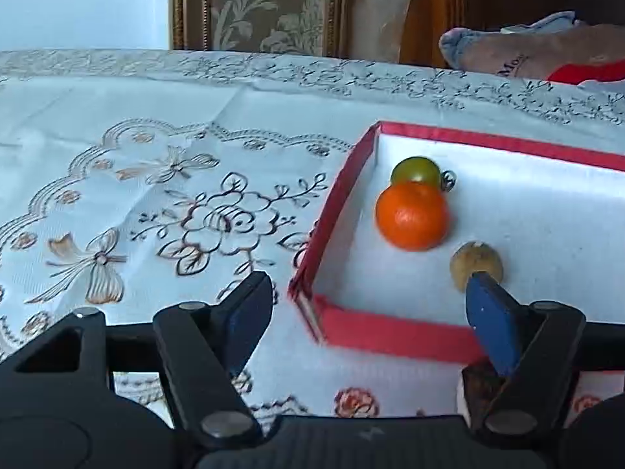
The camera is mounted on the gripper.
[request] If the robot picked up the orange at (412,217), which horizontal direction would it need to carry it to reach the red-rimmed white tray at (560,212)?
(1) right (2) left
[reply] 1
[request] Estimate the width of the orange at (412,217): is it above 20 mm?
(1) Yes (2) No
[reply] 1
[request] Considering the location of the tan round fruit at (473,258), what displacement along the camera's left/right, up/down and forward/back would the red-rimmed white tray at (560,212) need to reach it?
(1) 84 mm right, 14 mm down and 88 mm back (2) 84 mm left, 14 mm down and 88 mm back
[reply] 2
